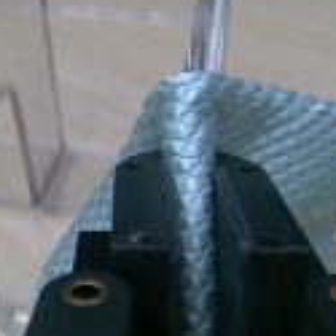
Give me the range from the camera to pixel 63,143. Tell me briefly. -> Maybe 31.5cm.
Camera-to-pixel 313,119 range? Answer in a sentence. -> The camera is 11.0cm from pixel 313,119.
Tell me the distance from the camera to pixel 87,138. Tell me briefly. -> Around 31.9cm.
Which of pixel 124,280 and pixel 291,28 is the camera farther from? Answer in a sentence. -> Pixel 291,28, it's more distant.
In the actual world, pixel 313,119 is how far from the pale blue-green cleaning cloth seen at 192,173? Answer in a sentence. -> I get 2.8cm.
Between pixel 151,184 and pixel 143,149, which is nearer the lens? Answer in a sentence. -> It looks like pixel 151,184 is nearer.
